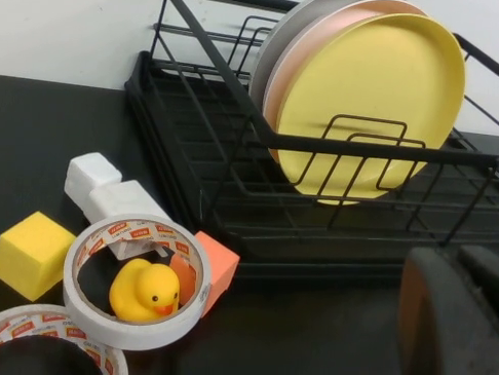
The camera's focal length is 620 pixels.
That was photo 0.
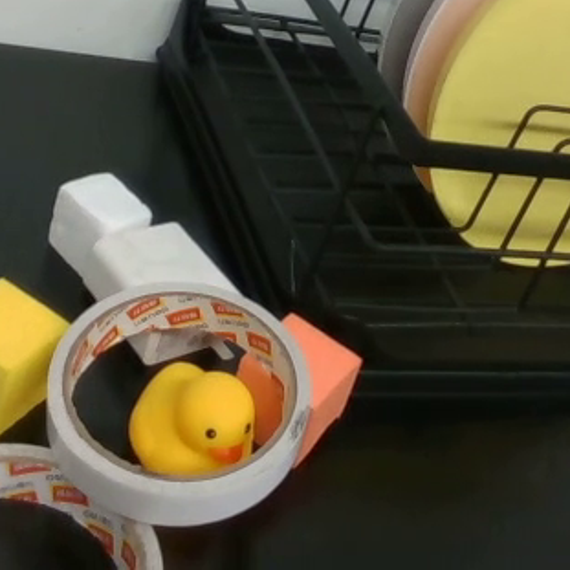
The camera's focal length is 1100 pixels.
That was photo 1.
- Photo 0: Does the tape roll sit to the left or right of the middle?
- left
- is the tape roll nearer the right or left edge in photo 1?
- left
